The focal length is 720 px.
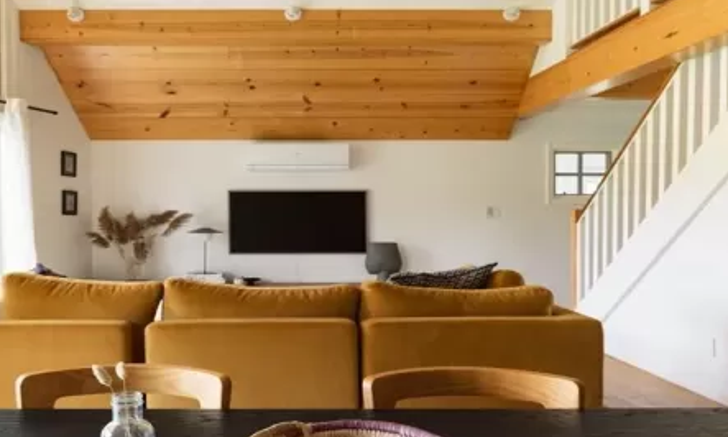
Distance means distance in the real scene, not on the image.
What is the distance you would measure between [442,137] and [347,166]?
1.09 meters

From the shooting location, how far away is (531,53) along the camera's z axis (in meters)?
7.06

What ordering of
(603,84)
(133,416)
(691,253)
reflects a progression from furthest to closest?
1. (603,84)
2. (691,253)
3. (133,416)

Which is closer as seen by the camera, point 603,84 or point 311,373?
point 311,373

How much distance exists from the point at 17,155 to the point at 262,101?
8.13 ft

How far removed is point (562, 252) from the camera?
814 cm

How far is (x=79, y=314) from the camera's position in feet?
9.63

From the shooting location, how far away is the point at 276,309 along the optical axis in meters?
3.00

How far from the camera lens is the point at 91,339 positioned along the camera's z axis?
2763 mm

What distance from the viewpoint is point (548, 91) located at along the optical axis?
22.2ft

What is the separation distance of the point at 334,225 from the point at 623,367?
3.35 meters

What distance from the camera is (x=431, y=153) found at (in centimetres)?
798

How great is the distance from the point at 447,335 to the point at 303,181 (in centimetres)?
492

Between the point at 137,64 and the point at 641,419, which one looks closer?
the point at 641,419

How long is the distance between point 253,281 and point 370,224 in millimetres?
1403

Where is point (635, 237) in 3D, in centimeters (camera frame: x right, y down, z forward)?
(188, 15, 537)

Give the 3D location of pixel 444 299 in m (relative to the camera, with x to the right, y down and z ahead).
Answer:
(0.34, 0.35, 3.14)

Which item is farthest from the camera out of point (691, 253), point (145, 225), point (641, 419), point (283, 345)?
point (145, 225)

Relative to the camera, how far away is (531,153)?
8.15 metres

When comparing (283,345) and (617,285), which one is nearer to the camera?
(283,345)

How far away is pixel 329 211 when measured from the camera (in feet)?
25.3

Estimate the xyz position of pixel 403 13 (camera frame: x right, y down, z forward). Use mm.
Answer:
(323, -1795, 6625)

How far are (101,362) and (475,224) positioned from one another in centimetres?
576
